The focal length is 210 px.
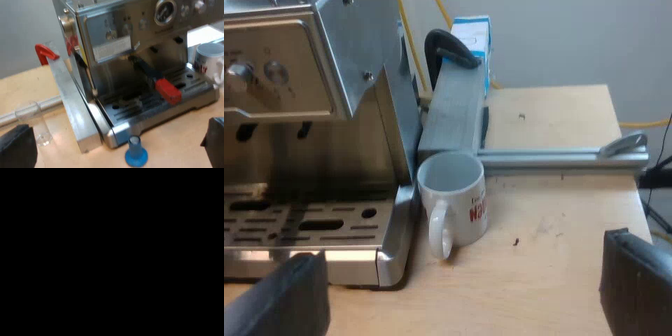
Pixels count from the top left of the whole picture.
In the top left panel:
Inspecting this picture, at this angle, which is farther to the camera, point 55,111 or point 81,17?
point 55,111

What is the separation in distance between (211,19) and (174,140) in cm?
27.2

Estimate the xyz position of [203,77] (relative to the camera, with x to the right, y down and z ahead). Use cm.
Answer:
(23.3, -3.1, 56.4)

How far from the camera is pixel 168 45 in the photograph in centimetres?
56.6

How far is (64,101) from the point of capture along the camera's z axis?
57.4cm

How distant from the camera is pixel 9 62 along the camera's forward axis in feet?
3.031

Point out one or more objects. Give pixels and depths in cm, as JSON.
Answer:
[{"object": "espresso machine", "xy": [140, 42], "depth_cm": 38.4}, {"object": "metal bracket", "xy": [70, 105], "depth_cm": 56.1}, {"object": "pale wooden tabletop", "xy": [175, 140], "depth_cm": 49.5}, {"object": "holder", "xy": [149, 71], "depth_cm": 38.7}, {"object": "blue tamper", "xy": [135, 155], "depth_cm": 44.3}, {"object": "drip tray", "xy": [164, 114], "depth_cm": 50.4}]

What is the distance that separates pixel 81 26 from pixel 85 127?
252 millimetres

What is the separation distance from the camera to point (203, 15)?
410mm

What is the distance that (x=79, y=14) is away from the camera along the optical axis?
0.312 m

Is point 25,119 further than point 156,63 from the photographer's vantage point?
No

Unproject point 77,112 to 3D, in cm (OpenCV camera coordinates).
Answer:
(-9.3, 5.7, 53.6)

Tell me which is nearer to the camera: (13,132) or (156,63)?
(13,132)

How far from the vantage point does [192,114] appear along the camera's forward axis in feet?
1.797

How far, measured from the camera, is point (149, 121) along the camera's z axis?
0.494 m

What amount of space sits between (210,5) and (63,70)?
0.461 metres

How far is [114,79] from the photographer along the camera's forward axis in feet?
1.805

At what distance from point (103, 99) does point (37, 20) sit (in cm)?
53.7
